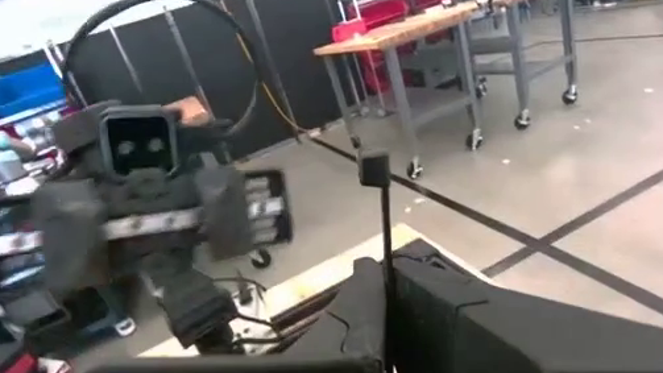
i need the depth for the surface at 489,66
Roughly 3.71 m from the viewpoint.
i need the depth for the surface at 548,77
Roughly 4.41 m from the viewpoint.
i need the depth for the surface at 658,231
Roughly 1.93 m from the viewpoint.
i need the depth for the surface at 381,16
Roughly 3.82 m from the viewpoint.
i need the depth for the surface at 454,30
Roughly 3.34 m from the viewpoint.
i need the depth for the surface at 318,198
Roughly 3.44 m from the viewpoint.
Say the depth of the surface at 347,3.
Roughly 4.71 m from the viewpoint.
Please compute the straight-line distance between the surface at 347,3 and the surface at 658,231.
It's about 3.81 m.
